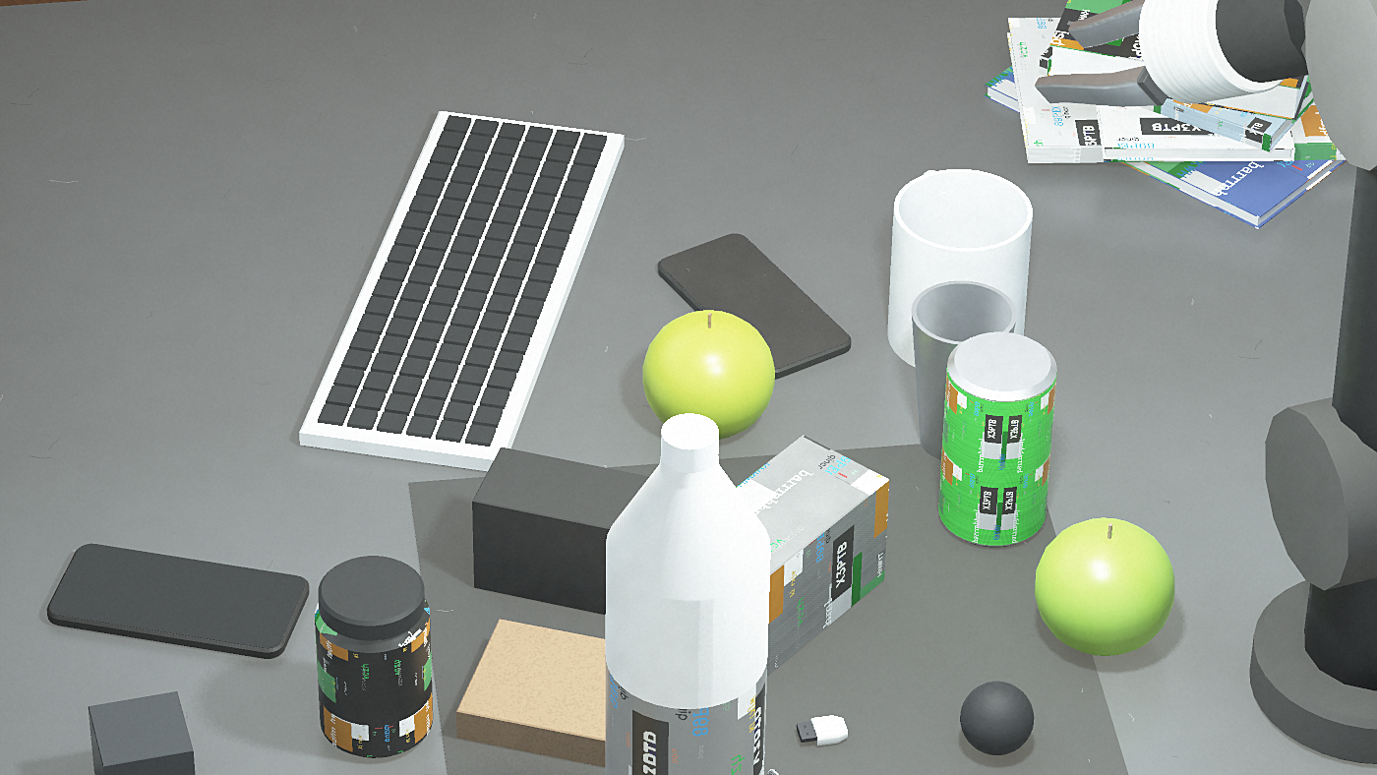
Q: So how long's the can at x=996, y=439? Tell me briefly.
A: The longest measurement of the can at x=996, y=439 is around 0.13m.
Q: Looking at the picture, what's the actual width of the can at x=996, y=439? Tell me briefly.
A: From the image, the width of the can at x=996, y=439 is estimated at 0.06m.
